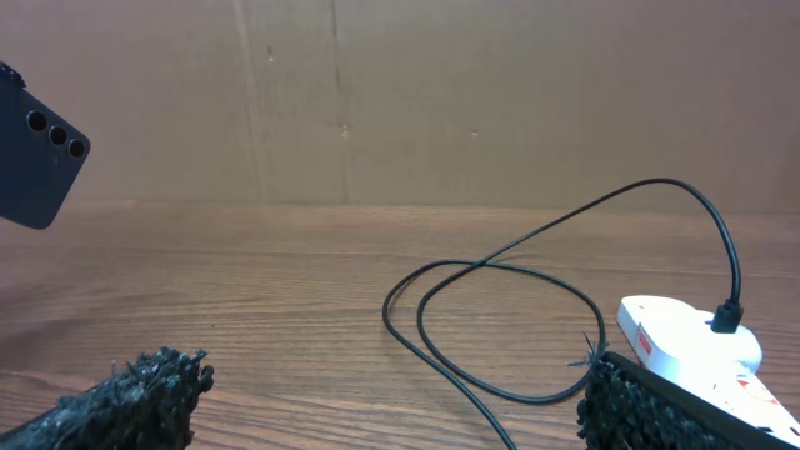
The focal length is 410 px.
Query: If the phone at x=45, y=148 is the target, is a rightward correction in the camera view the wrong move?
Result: yes
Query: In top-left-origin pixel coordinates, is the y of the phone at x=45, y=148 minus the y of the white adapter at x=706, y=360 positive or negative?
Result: negative
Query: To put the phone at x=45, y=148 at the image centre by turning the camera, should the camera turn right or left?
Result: left
